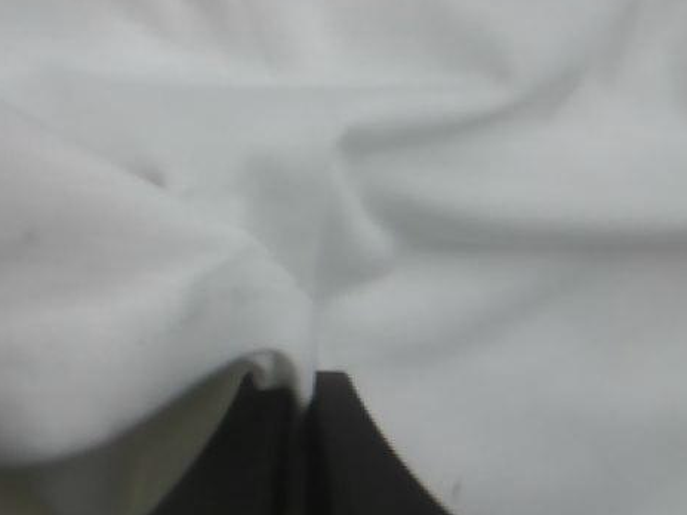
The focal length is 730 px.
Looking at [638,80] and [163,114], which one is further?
[638,80]

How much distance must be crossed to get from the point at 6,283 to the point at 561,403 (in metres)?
0.150

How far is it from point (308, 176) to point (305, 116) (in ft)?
0.045

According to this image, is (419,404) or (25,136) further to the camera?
(419,404)

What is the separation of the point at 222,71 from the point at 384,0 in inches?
1.74

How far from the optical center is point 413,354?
0.185 metres

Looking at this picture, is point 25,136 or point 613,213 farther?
point 613,213

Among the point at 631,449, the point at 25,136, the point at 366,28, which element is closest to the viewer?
the point at 25,136

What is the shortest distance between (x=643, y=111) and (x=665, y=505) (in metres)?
0.119

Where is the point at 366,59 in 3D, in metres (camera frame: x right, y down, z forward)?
(0.005, -0.048, 0.175)

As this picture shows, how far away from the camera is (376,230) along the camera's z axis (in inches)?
6.97

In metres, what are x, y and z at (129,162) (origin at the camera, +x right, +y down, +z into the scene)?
(-0.044, -0.020, 0.147)

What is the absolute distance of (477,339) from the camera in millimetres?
196

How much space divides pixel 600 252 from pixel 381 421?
3.11 inches

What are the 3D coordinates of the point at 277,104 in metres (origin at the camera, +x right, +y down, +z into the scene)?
(-0.015, -0.034, 0.163)

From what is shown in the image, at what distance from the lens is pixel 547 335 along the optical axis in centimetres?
20.8

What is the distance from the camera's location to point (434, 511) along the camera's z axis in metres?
0.080

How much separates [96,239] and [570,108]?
0.433 ft

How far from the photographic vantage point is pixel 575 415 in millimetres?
213

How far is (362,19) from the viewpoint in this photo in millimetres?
173

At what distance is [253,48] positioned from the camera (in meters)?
0.162

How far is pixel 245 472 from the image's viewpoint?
8.6cm

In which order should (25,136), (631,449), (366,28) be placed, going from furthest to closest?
(631,449) > (366,28) > (25,136)
